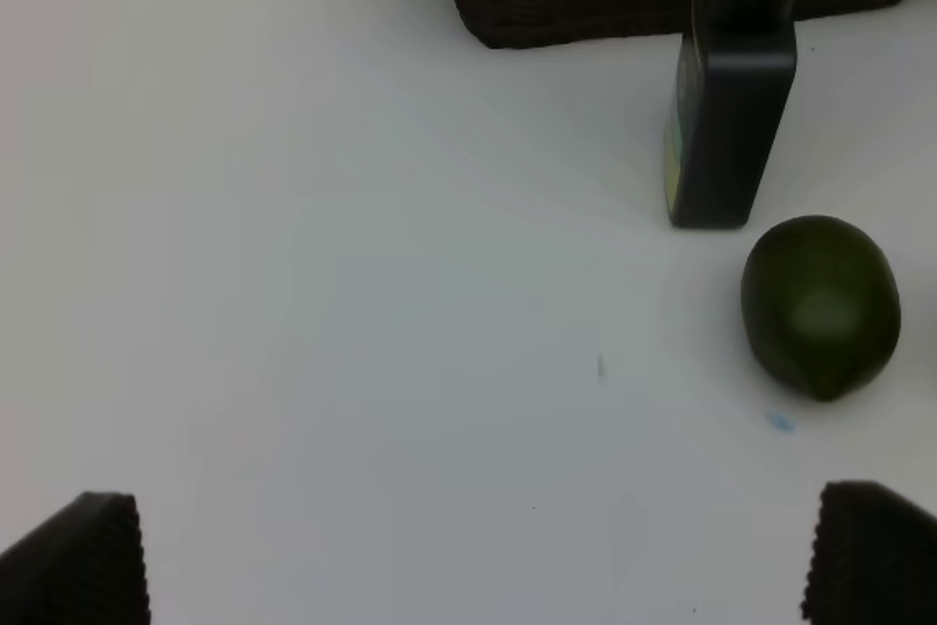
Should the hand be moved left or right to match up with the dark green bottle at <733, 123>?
Right
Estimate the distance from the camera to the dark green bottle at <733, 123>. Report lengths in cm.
38.8 cm
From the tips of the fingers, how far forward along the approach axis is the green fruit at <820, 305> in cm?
23.2 cm
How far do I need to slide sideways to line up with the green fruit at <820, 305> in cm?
Right by 13.5 cm
